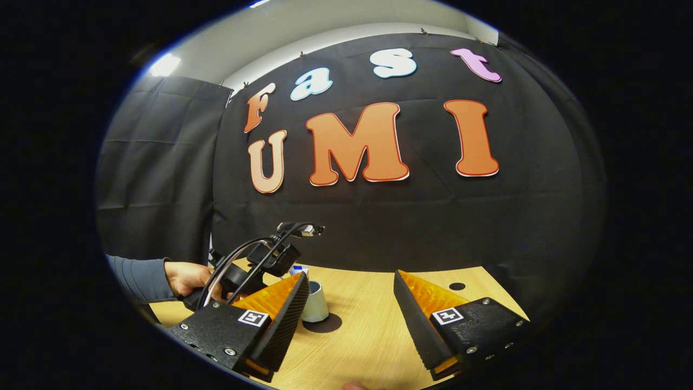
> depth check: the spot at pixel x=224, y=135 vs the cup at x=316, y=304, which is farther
the spot at pixel x=224, y=135
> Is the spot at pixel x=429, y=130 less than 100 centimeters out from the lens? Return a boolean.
true
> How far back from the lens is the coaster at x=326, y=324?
30.9 centimeters
